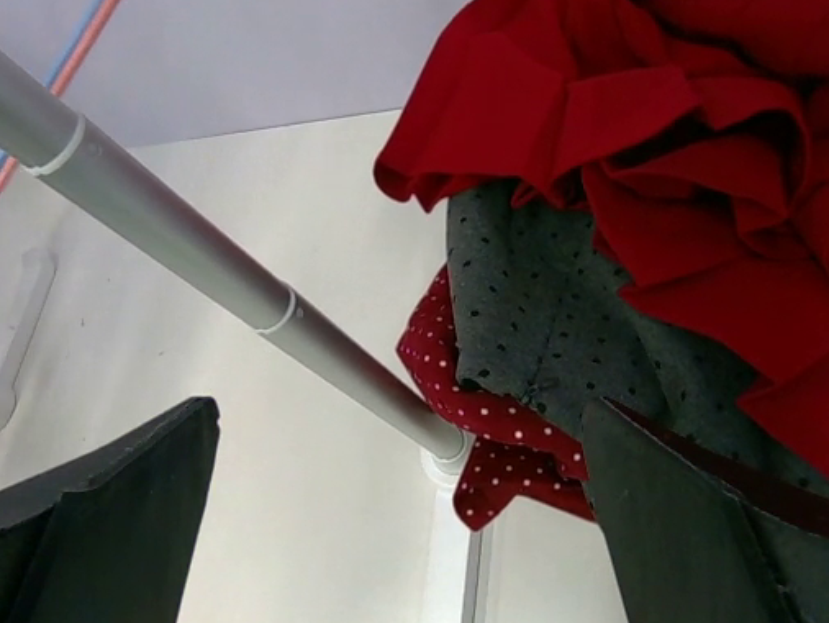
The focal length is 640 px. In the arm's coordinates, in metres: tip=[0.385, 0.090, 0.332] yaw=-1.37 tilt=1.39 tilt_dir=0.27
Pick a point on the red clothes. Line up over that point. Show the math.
Red clothes: at (662, 77)
Going straight down, the gripper lands at: (581, 582)
Error right in the picture ≈ 0.093 m
Error up in the picture ≈ 0.200 m
Picture right, in the arm's axes = (cos(yaw), sin(yaw)) = (cos(-1.37), sin(-1.37)) = (0.199, -0.980)
Picture up, in the arm's axes = (-sin(yaw), cos(yaw)) = (0.980, 0.199)
Move = error right × picture right + error up × picture up = 0.093 × (0.199, -0.980) + 0.200 × (0.980, 0.199) = (0.215, -0.051) m
New position = tip + move = (0.385, 0.090) + (0.215, -0.051) = (0.600, 0.039) m
Length of the move = √(0.215² + (-0.051)²) = 0.221 m
Lined up to begin with (within 0.02 m)? 0.221 ≥ 0.02, so no
